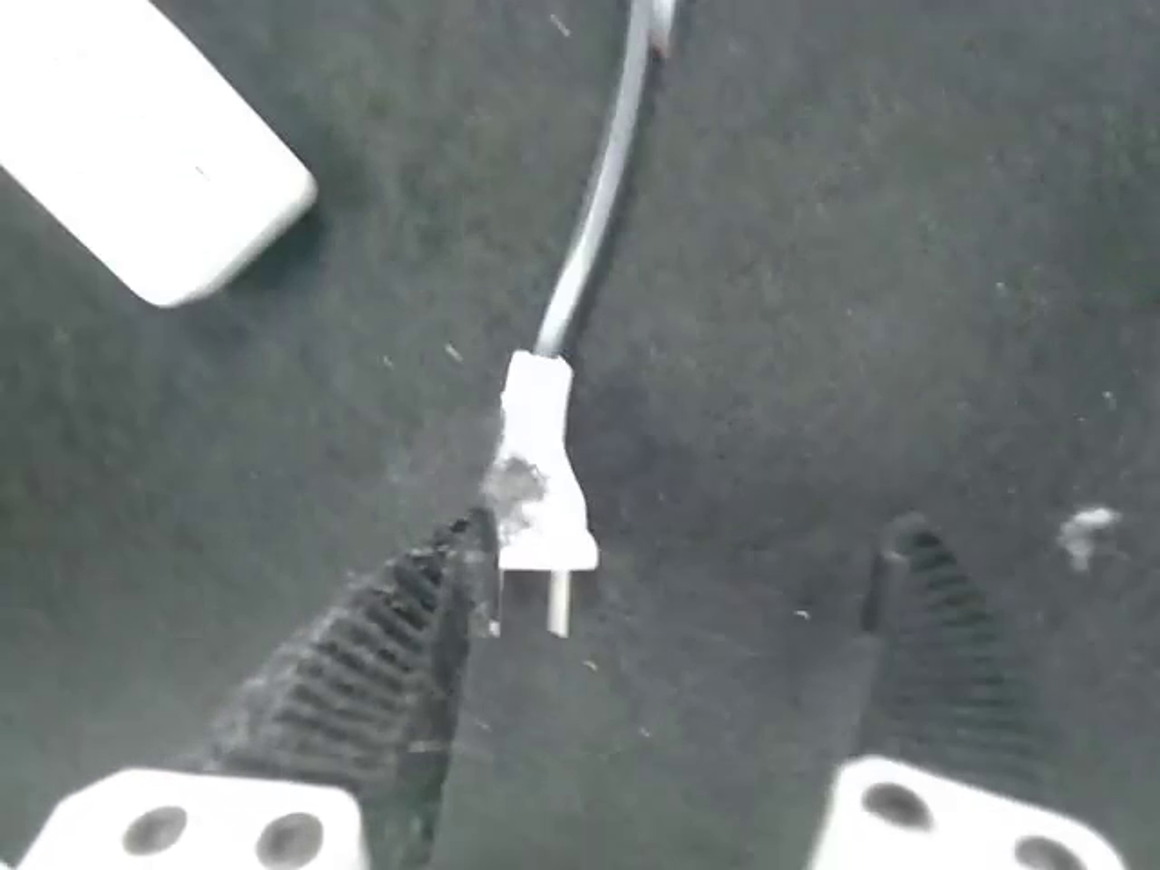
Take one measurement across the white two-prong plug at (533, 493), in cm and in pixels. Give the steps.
True span ≈ 1.7 cm
Endpoints: (488, 496), (582, 491)
Span in the image = √((582 - 488)² + (496 - 491)²) = 94 px
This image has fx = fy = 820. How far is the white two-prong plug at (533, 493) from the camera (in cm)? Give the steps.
Depth = focal length · true span / span in the image = 820 · 1.7 / 94 = 14.8 cm
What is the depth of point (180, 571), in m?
0.16
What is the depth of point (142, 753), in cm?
17.2
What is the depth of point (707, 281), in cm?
14.6
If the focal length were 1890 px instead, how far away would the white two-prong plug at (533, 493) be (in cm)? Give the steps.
Depth = focal length · true span / span in the image = 1890 · 1.7 / 94 = 34.2 cm
